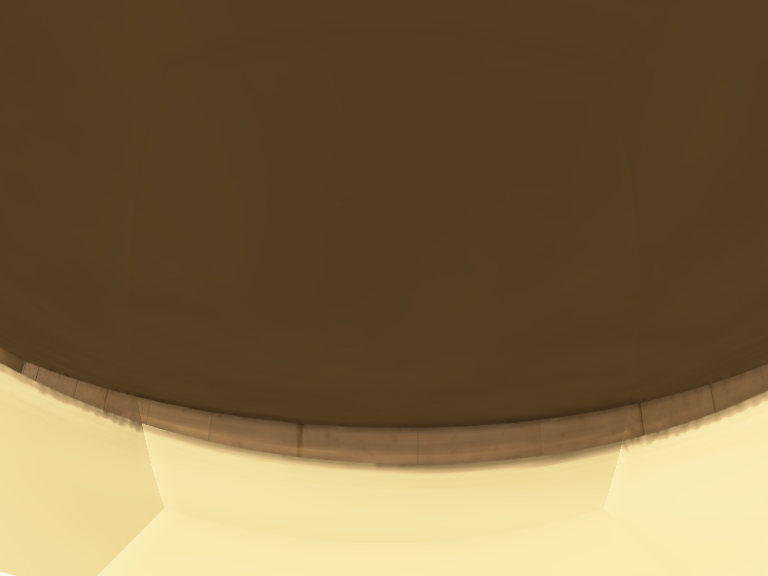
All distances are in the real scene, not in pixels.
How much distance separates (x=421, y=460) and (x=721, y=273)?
1176 mm

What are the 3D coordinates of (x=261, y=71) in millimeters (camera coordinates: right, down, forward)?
(-55, -97, 116)

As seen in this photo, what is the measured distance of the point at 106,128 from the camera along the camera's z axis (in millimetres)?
126

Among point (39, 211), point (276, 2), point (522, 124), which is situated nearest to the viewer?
point (276, 2)

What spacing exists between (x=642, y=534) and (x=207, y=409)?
5.337 ft

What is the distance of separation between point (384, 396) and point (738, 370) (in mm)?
1633

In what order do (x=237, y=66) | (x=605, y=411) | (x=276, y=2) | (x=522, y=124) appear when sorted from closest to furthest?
(x=276, y=2) < (x=237, y=66) < (x=522, y=124) < (x=605, y=411)

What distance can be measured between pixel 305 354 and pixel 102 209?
321 mm

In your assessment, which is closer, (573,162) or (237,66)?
(237,66)

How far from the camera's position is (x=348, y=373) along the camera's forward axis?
0.516 m

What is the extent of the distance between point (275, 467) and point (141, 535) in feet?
0.582

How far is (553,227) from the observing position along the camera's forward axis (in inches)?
7.81

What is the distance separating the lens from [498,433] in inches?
45.07

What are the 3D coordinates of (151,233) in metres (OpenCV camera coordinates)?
(-0.188, -0.044, 0.214)

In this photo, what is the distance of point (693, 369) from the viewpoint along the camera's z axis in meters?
0.616

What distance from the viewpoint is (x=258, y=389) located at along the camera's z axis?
699 millimetres

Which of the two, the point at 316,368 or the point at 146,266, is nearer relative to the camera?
the point at 146,266

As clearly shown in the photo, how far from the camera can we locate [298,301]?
0.995ft

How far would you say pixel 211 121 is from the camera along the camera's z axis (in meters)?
0.136

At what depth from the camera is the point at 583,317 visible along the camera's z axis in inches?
12.49

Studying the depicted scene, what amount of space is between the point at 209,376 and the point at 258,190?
61.1cm

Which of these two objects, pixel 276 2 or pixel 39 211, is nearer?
pixel 276 2

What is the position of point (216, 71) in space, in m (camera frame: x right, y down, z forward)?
(-0.077, -0.100, 0.112)
